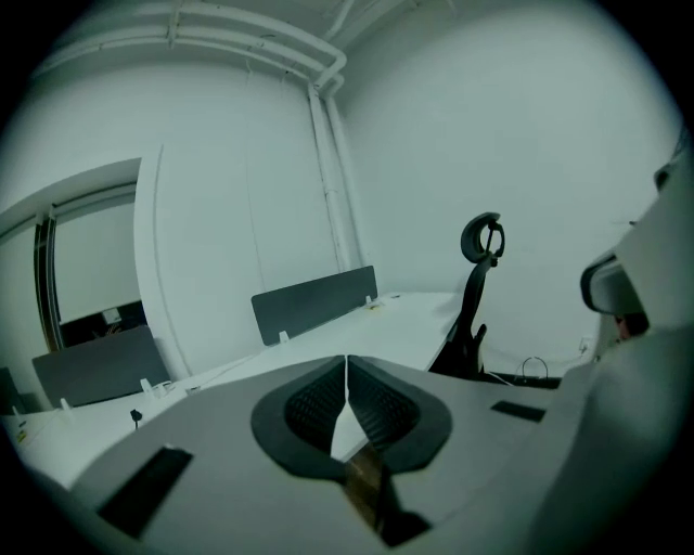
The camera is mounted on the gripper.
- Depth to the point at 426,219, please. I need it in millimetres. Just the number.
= 1022
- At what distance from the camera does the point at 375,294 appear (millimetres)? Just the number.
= 1162
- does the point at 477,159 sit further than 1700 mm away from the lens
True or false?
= false
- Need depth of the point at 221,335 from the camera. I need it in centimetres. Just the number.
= 62.5
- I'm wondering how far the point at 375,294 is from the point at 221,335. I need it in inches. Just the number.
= 37.7
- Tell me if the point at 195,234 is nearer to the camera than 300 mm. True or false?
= false
